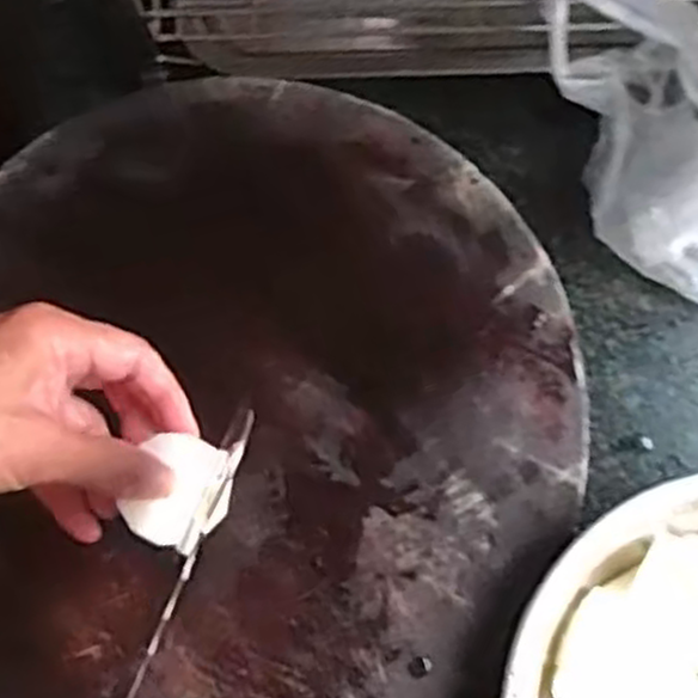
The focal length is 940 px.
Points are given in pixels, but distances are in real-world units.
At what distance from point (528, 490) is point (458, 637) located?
0.071 m

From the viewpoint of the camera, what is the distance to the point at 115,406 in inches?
16.18

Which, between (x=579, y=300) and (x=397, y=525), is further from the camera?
(x=579, y=300)

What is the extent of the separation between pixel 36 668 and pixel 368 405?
179 millimetres

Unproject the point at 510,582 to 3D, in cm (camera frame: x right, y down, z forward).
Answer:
(7.2, 10.3, 41.6)

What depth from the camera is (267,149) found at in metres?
0.445

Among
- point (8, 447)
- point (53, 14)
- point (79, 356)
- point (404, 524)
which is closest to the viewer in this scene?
point (8, 447)

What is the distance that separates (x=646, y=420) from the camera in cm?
46.9

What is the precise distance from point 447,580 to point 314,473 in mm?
74

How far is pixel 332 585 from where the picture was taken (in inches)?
16.19

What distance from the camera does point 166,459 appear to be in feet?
1.265

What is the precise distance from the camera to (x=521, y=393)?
0.427m

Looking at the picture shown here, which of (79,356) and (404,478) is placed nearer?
(79,356)

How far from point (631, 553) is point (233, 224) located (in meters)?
0.237

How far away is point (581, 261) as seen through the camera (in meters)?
0.479

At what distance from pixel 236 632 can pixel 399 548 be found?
0.079m

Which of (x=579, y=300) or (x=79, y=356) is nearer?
(x=79, y=356)

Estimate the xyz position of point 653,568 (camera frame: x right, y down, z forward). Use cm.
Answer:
(13.9, 10.0, 43.0)

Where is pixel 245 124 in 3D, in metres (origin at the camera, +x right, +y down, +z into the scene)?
(-0.049, -0.106, 0.447)

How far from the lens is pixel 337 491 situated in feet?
1.373

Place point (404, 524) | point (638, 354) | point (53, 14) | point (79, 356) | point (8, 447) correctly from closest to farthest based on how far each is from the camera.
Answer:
point (8, 447) < point (79, 356) < point (404, 524) < point (638, 354) < point (53, 14)

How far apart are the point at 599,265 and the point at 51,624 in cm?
31.0

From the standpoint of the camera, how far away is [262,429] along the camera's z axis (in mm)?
423
